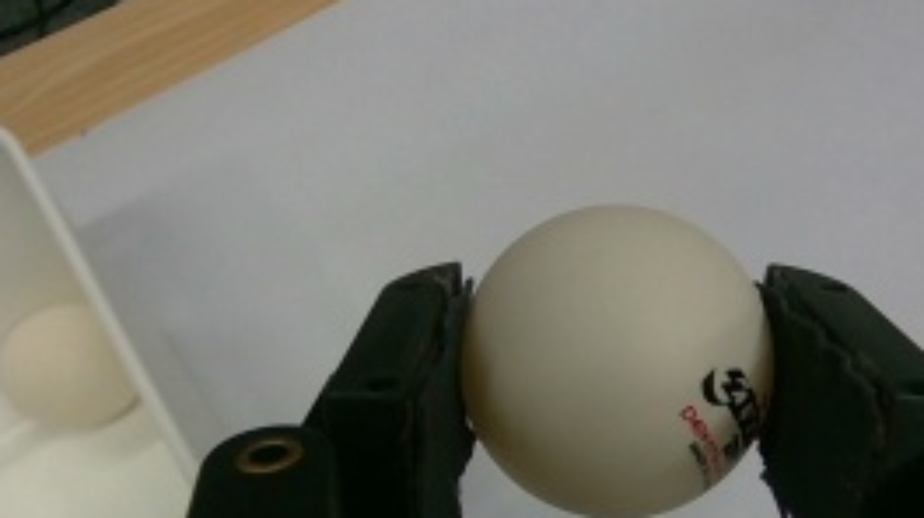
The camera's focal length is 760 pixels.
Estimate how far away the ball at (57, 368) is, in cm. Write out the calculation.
True span ≈ 3.7 cm
Edges: (31, 315), (86, 425)
Span in pixels = √((86 − 31)² + (425 − 315)²) = 123 px
Distance = focal length × true span / span in pixels = 760 × 3.7 / 123 = 22.9 cm
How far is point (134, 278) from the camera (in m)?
0.276
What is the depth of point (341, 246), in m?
0.282
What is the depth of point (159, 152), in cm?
30.6
